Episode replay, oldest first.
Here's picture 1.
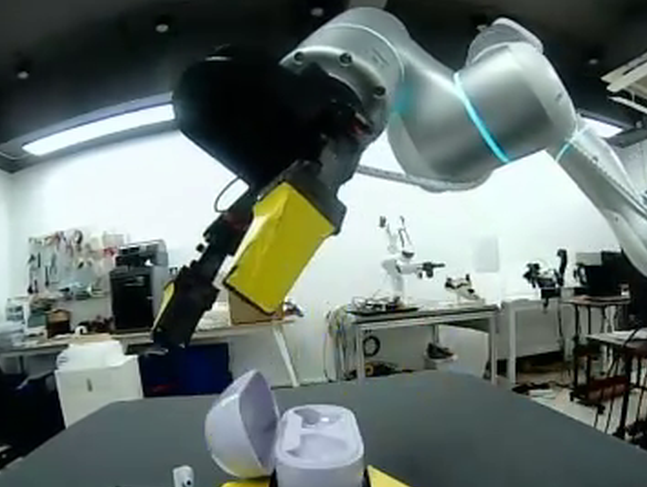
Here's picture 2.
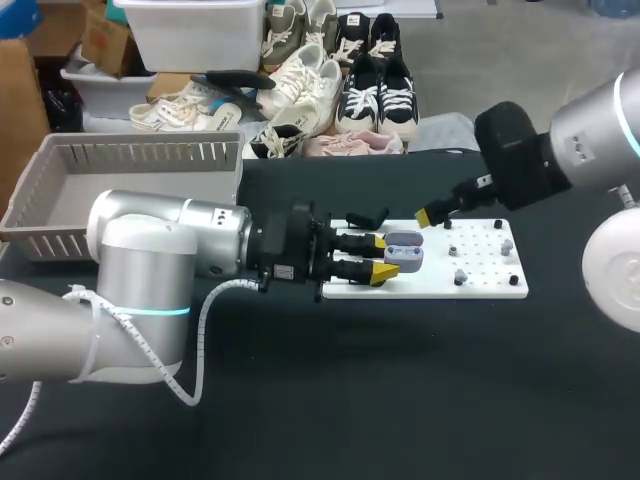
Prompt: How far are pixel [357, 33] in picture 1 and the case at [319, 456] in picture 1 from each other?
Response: 307 millimeters

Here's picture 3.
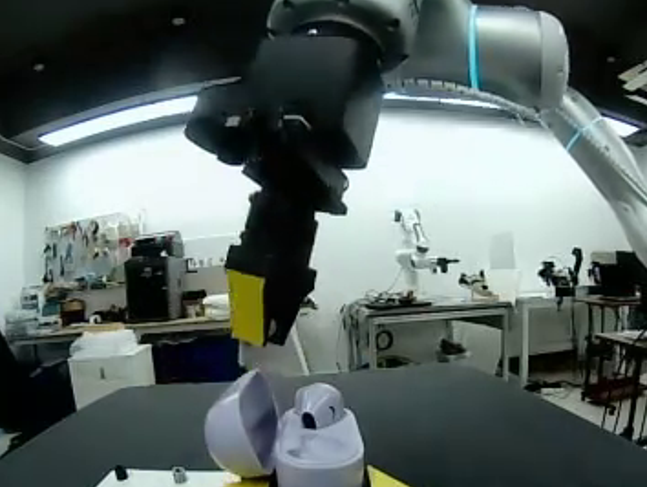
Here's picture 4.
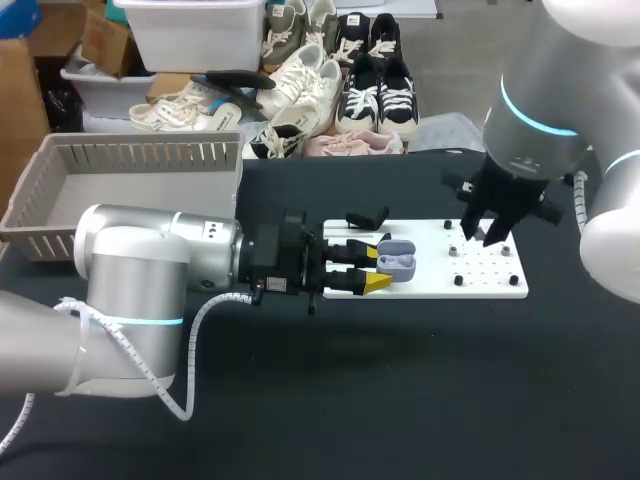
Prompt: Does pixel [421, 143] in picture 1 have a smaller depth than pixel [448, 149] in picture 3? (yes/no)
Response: Yes

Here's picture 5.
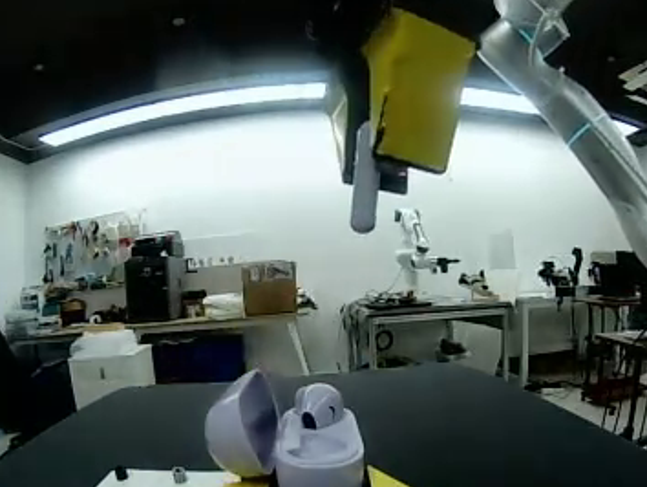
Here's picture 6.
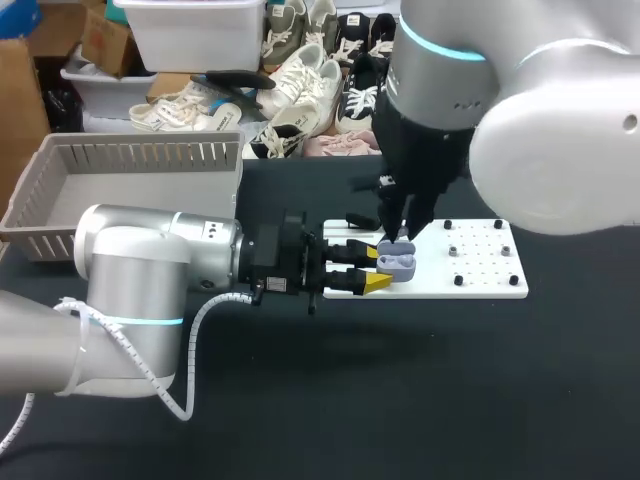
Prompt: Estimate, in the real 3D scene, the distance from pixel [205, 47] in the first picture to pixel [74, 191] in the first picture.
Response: 1778 millimeters

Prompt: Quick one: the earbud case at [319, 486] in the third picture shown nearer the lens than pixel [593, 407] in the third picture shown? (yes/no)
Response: Yes

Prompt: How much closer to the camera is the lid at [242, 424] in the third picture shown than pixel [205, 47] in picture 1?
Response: 2875 millimeters

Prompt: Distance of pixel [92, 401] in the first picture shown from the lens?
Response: 1756 millimeters

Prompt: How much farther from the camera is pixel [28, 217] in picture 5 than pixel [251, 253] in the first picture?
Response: 3040 millimeters

